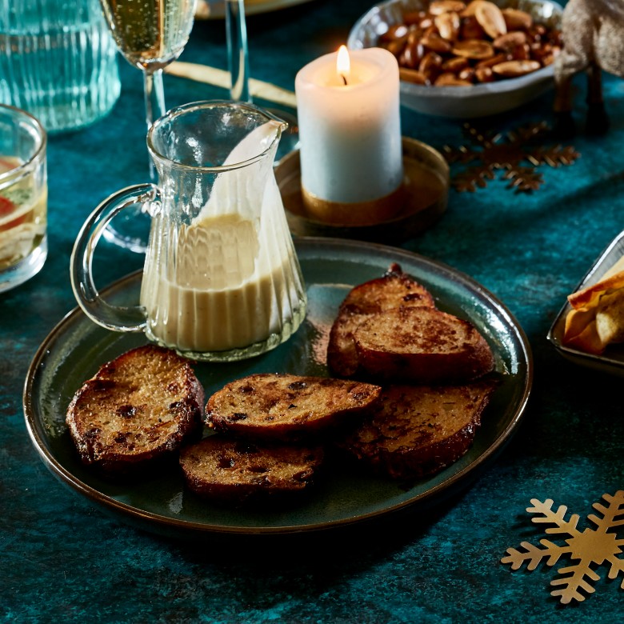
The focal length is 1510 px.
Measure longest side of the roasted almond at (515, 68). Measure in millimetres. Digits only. 32
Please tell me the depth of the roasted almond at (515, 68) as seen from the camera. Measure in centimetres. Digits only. 98.1
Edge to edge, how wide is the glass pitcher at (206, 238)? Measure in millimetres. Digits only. 109
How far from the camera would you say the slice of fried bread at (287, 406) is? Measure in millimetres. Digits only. 722
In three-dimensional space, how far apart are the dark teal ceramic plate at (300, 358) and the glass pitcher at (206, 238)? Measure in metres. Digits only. 0.081
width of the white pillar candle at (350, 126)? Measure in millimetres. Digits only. 59
